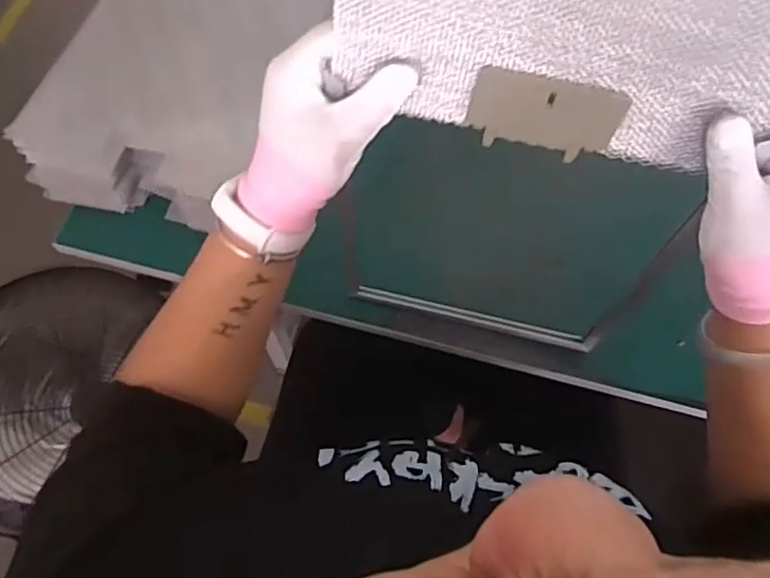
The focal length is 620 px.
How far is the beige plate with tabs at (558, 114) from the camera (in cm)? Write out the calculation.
Edges: (470, 95), (620, 126)
Actual size ≈ 8.9 cm
Size in pixels = √((620 − 470)² + (126 − 95)²) = 153 px
Depth = focal length × actual size ÷ size in pixels = 620 × 8.9 ÷ 153 = 36.1 cm
